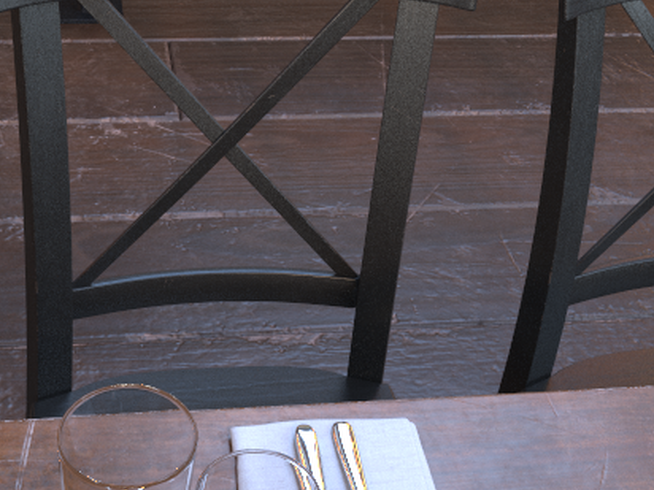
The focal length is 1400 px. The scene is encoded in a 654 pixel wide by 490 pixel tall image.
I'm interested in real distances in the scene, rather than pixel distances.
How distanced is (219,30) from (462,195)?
0.76 metres

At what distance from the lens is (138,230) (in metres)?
1.48

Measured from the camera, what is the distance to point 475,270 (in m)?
2.55

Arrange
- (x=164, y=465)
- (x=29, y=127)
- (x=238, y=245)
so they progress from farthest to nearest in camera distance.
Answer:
(x=238, y=245), (x=29, y=127), (x=164, y=465)

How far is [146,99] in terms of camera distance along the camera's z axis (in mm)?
2887

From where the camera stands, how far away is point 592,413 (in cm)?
123

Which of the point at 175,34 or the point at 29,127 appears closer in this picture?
the point at 29,127

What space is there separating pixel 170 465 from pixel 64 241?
0.50 m

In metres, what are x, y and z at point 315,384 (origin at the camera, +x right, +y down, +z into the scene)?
(-0.01, 0.15, 1.62)

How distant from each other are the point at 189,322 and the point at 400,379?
360mm

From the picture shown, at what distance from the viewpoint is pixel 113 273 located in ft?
8.01

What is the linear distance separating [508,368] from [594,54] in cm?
42

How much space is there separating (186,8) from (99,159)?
0.64 metres

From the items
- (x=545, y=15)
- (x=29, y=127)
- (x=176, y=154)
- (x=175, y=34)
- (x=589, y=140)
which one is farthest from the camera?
(x=545, y=15)

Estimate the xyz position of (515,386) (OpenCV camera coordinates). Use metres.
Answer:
(0.22, 0.16, 1.67)

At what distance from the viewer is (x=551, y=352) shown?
1.64 m

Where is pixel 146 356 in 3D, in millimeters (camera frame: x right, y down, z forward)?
(-290, 176, 2291)

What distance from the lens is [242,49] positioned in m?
3.08

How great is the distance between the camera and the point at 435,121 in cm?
292

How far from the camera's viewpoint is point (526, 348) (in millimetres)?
1627

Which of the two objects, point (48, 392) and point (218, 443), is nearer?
point (218, 443)

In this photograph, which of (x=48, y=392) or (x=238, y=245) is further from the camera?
(x=238, y=245)

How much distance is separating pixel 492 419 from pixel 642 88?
204 centimetres
